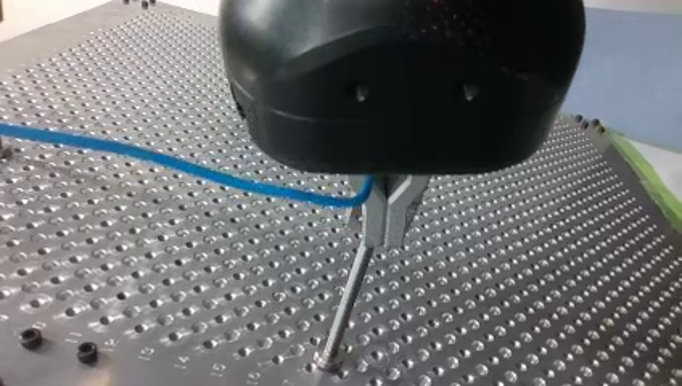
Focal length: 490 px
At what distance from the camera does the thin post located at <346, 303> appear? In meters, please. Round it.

around 0.27 meters

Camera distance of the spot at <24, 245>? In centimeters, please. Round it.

around 31 centimeters

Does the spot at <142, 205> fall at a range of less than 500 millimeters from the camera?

yes

